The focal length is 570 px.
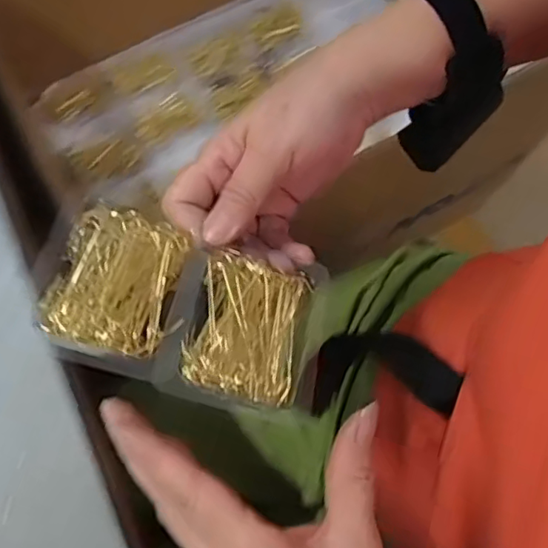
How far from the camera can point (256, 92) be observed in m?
0.670

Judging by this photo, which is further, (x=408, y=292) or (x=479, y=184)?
(x=479, y=184)

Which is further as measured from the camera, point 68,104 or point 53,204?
point 68,104

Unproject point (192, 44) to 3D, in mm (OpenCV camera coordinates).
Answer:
(-99, -276, 682)

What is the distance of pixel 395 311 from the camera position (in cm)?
48.6

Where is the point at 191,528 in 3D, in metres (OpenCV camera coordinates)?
(-0.033, 0.101, 0.225)

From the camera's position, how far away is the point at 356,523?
23.0 cm

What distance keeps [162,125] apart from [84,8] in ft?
2.374

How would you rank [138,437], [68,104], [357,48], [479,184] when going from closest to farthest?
[138,437], [357,48], [68,104], [479,184]

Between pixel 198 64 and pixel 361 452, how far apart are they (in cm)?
56.1

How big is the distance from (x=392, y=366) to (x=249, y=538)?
210 millimetres

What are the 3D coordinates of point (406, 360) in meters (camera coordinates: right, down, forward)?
(0.093, 0.061, 0.400)

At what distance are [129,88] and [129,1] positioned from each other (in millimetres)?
601

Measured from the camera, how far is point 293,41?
2.266 ft

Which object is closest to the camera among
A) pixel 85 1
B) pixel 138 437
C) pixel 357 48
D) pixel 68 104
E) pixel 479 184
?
pixel 138 437

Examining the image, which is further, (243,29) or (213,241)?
(243,29)

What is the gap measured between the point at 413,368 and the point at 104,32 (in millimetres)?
1121

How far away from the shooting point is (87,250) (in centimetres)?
27.1

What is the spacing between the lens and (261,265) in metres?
0.290

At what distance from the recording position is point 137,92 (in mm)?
664

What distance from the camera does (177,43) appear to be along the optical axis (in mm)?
684

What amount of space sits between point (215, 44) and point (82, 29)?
68.7 centimetres

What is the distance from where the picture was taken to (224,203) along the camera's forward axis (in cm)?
28.8
